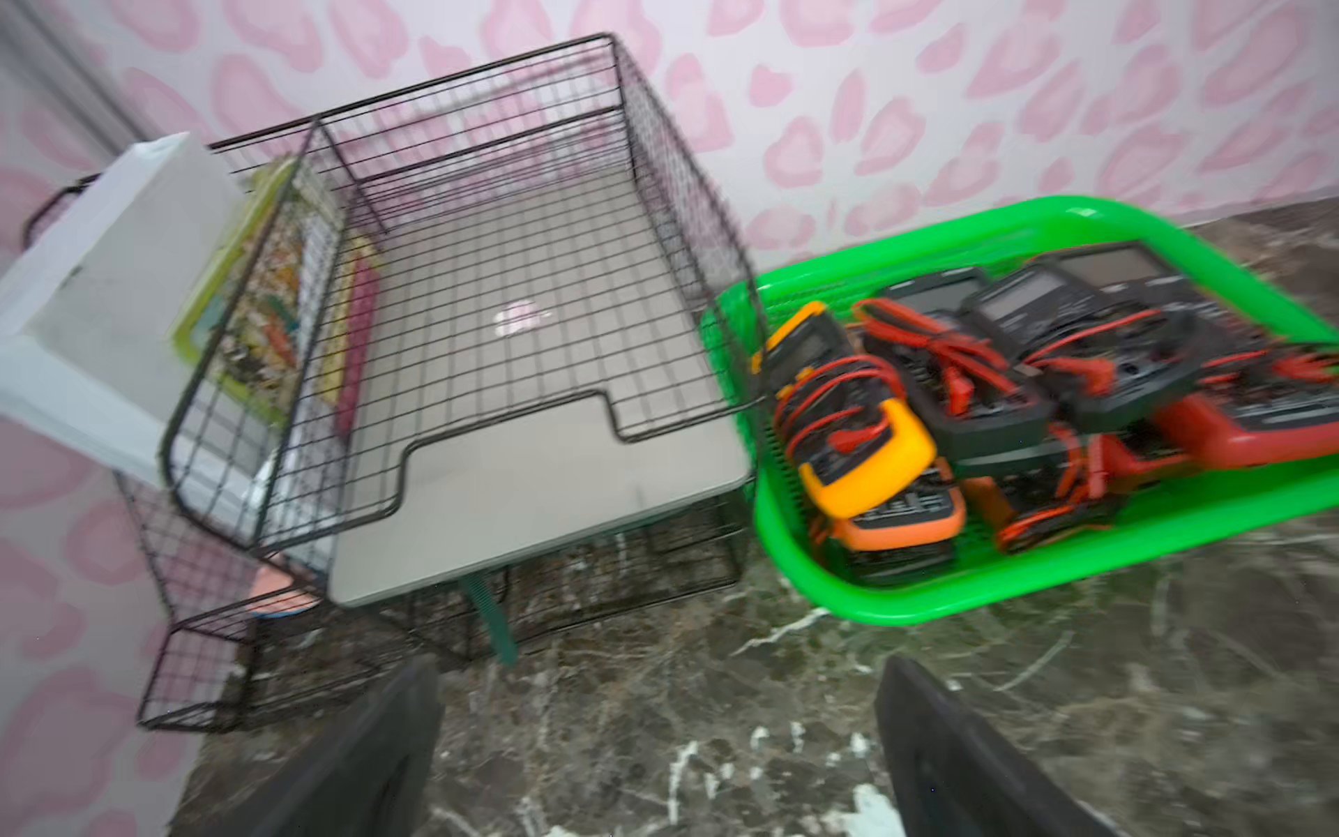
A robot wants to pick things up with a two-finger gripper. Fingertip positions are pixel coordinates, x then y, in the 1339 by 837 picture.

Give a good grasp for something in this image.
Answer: [[489, 466], [504, 399]]

